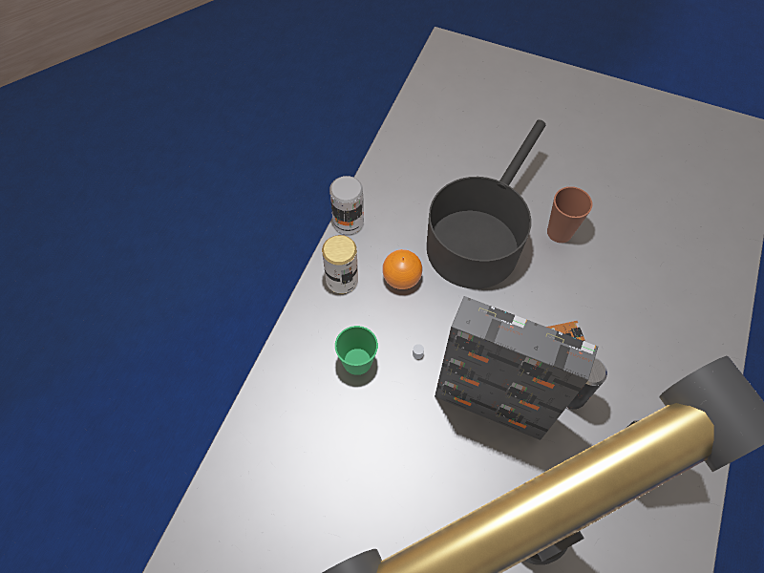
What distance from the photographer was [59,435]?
211.8 centimetres

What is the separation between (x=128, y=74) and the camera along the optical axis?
9.465 ft

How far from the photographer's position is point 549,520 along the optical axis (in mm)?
583

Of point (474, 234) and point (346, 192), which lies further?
point (474, 234)

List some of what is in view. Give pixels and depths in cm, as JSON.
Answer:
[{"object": "can", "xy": [347, 204], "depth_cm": 130.2}, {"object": "box", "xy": [512, 368], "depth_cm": 99.2}]

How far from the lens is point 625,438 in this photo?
1.995ft

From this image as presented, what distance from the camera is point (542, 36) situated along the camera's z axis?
3024mm

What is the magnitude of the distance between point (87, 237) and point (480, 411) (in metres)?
1.865

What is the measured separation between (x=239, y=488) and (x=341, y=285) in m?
0.420

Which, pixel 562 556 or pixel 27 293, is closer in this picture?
pixel 562 556

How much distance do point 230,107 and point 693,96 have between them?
6.536ft

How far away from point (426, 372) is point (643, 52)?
238.6 cm

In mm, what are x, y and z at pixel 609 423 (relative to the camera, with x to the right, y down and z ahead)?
(417, 251, 1209)

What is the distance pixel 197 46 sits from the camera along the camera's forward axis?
117.08 inches

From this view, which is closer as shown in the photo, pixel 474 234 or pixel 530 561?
pixel 530 561

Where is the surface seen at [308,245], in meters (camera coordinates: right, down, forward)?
(-0.274, -0.152, 2.471)

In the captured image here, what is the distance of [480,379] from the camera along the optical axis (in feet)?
3.528

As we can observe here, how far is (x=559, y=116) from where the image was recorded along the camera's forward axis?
156.6cm
